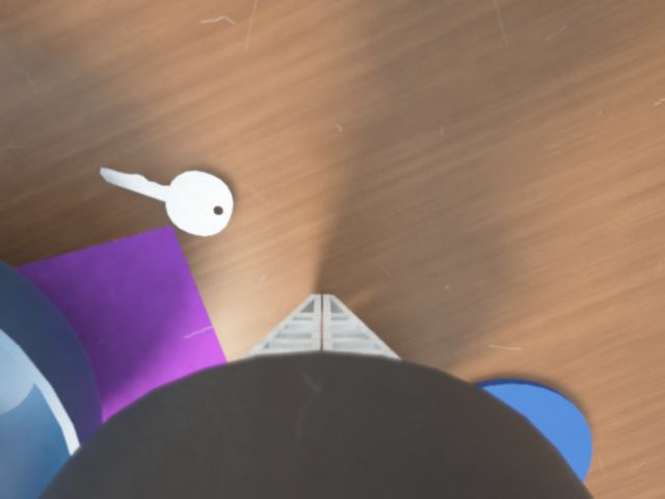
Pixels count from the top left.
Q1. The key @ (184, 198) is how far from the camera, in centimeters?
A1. around 13.8 cm

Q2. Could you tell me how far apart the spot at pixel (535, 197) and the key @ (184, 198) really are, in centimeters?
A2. around 13.5 cm

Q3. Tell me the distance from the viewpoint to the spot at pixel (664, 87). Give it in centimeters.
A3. around 14.2 cm

